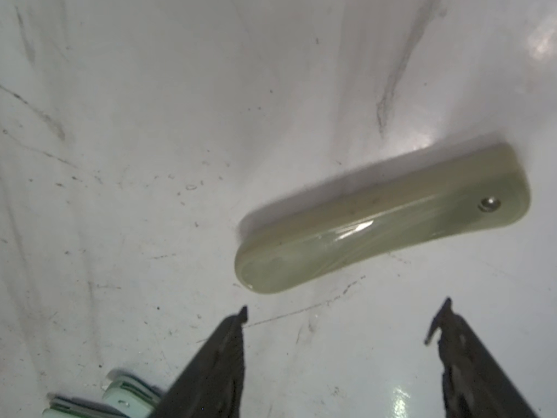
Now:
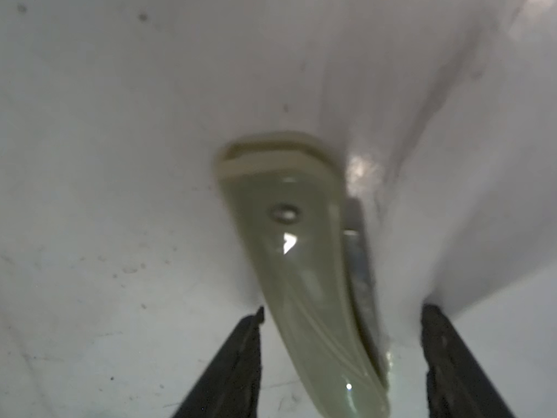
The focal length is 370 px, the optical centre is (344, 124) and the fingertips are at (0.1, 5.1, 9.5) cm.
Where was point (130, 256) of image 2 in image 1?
[193, 173]
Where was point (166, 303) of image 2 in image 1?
[215, 220]
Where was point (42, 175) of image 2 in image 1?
[141, 100]
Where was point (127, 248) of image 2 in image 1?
[192, 165]
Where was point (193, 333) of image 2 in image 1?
[232, 253]
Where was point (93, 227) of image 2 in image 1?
[170, 146]
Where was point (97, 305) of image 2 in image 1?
[160, 225]
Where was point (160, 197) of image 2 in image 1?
[224, 118]
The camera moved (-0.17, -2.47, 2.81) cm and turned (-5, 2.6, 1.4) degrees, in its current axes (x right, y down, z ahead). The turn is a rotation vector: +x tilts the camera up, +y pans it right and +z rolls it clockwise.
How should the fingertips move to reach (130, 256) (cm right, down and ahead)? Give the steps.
In image 1: (193, 173)
Lens distortion: small
With the camera's turn undone = (193, 173) rotated by (5, -2.6, -1.4) degrees = (175, 145)
Parallax in y = 145 - 256 = -111 px
Pixels from centre = 145 - 124 = 21 px
Depth = (focal length * move down - pixels from centre * move ahead) / parallax = (370 * (-2.47) - 21 * 2.81) / (-111) = (-913.9 - 59.01) / (-111) = -972.91 / (-111) = 8.8 cm
Right of the camera ~ -5.1 cm
Down from the camera ~ 2.9 cm
Offset = (right, down, depth) - fingertips = (-5.1, 2.9, 8.8) - (0.1, 5.1, 9.5) = (-5.2, -2.2, -0.7) cm
Would the fingertips close on that exact spot? no
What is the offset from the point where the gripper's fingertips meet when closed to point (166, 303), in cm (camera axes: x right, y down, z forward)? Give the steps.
In image 1: (215, 220)
Lens distortion: small
With the camera's turn undone = (215, 220) rotated by (5, -2.6, -1.4) degrees = (201, 191)
Parallax in y = 191 - 303 = -112 px
Pixels from centre = 191 - 124 = 67 px
Depth = (focal length * move down - pixels from centre * move ahead) / parallax = (370 * (-2.47) - 67 * 2.81) / (-112) = (-913.9 - 188.27) / (-112) = -1102.17 / (-112) = 9.8 cm
Right of the camera ~ -4.7 cm
Down from the camera ~ 4.4 cm
Offset = (right, down, depth) - fingertips = (-4.7, 4.4, 9.8) - (0.1, 5.1, 9.5) = (-4.8, -0.7, 0.3) cm
Would the fingertips close on that exact spot? maybe
